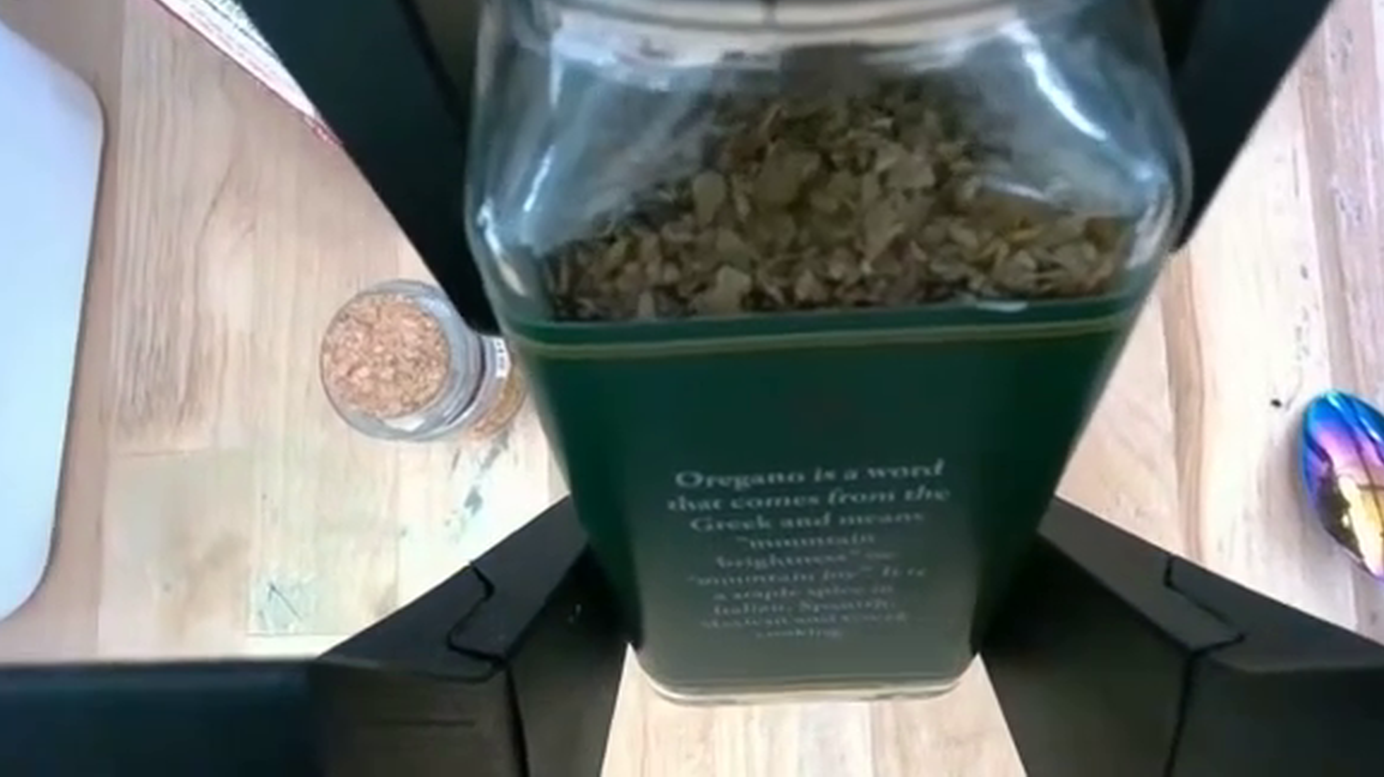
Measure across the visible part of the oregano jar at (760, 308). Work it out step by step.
Physical size ≈ 4.3 cm
Edges: (495, 308), (1140, 308)
Size in pixels = 1140 - 495 = 645 px
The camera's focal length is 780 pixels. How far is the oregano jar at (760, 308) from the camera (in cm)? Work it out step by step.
Depth = focal length * physical size / size in pixels = 780 * 4.3 / 645 = 5.2 cm
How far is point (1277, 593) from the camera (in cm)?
22.1
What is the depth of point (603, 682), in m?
0.085
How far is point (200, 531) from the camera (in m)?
0.238
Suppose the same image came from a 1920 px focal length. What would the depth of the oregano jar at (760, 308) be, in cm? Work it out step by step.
Depth = focal length * physical size / size in pixels = 1920 * 4.3 / 645 = 12.8 cm
